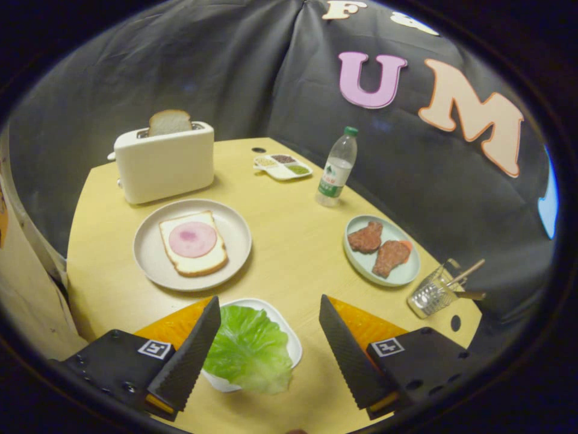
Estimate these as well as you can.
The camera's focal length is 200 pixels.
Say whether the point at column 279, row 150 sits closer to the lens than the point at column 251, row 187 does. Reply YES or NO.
NO
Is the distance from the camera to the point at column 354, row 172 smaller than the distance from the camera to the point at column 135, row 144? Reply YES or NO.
NO
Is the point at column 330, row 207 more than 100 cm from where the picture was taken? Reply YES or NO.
NO
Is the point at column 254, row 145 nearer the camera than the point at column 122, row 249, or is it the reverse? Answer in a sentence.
For the point at column 254, row 145 versus the point at column 122, row 249, closer to the camera is the point at column 122, row 249.
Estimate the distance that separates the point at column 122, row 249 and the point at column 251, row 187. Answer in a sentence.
The direct distance between the point at column 122, row 249 and the point at column 251, row 187 works out to 35.0 cm.
